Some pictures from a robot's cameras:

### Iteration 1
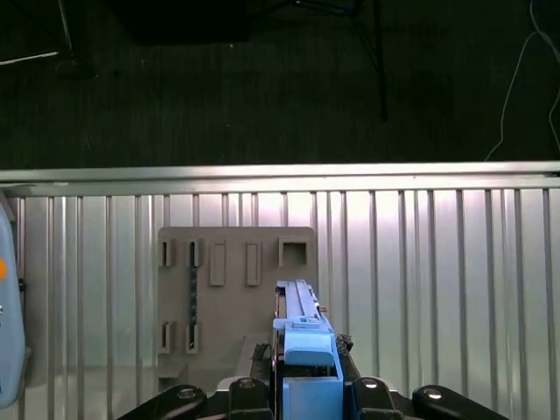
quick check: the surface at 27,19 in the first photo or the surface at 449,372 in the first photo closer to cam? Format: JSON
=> {"result": "surface at 449,372 in the first photo"}

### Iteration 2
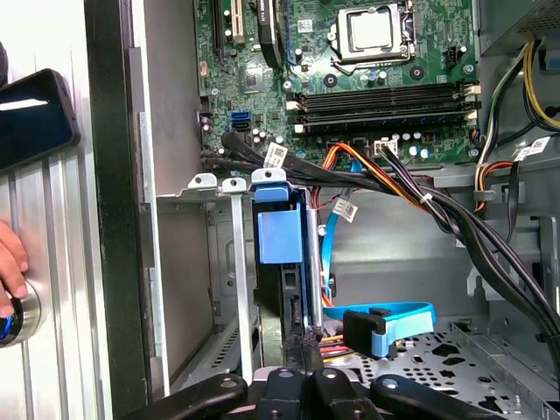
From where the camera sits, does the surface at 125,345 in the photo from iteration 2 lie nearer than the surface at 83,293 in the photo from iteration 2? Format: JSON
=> {"result": true}
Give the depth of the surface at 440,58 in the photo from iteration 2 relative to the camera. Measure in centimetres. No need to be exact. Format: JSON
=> {"result_cm": 30}
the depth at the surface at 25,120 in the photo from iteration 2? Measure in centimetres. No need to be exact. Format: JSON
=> {"result_cm": 34}
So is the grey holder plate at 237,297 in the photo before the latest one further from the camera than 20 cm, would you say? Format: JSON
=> {"result": true}
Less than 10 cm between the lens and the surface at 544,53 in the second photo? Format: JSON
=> {"result": false}
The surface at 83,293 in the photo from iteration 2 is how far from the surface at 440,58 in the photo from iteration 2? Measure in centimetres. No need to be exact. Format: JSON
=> {"result_cm": 41}
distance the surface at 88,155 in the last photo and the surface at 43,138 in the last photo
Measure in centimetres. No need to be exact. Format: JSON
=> {"result_cm": 4}
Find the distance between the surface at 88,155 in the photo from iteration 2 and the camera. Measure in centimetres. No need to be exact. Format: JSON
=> {"result_cm": 35}
